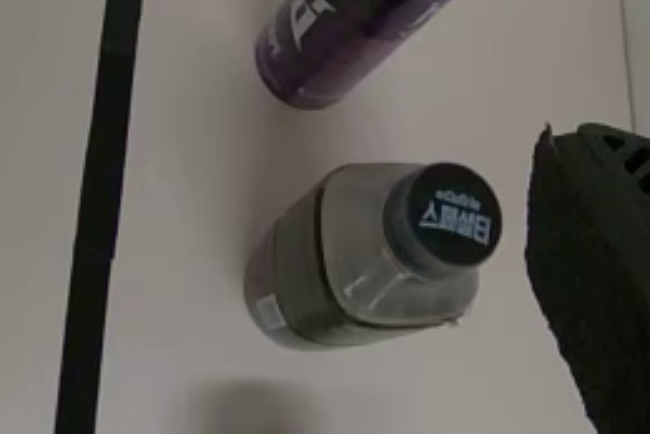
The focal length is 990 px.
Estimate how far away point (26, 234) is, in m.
0.46
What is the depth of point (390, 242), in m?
0.35
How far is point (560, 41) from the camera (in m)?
0.60
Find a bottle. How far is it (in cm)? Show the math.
Pixel: (372, 259)
Edges: (373, 164), (373, 339)
Apparent size = 339 − 164 = 175 px
Physical size ≈ 6.9 cm
Distance = focal length × physical size ÷ apparent size = 990 × 6.9 ÷ 175 = 39.0 cm
